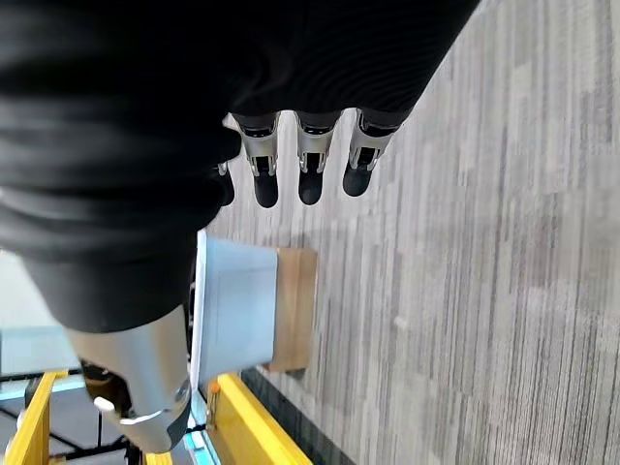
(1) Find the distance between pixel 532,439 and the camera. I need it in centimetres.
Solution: Around 50.6 cm
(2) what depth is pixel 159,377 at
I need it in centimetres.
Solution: Around 7.5 cm
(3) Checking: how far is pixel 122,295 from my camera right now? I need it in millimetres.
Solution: Around 62 mm
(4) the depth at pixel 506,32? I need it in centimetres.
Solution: Around 55.2 cm
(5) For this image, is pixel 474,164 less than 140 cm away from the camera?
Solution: Yes
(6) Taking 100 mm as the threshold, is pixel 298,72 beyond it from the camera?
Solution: No
